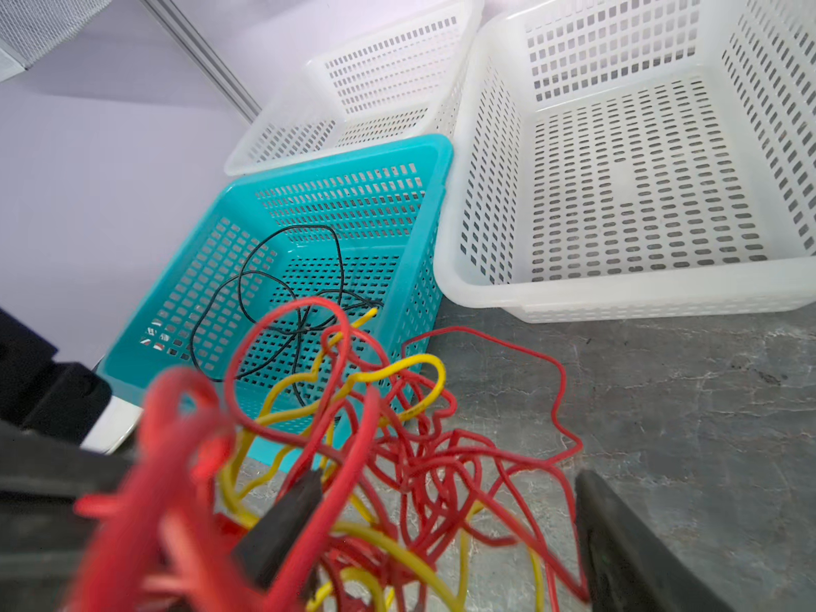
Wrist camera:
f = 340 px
**Question:** If you faced the camera, which of your ears, right or left, would be farther from the white basket @ [675, 138]?
**Answer:** right

**Question:** Suppose the image is mirrored so that its left and right trade places. Is the white basket @ [675, 138] then on the left or right side?
**Answer:** left

